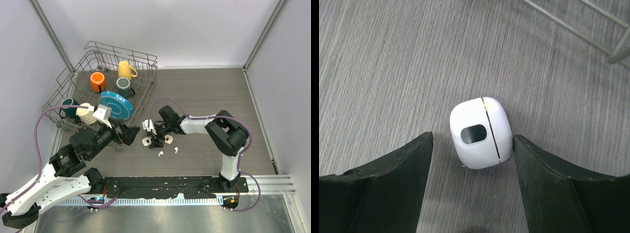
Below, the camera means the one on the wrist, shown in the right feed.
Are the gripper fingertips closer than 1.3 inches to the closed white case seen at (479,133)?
Yes
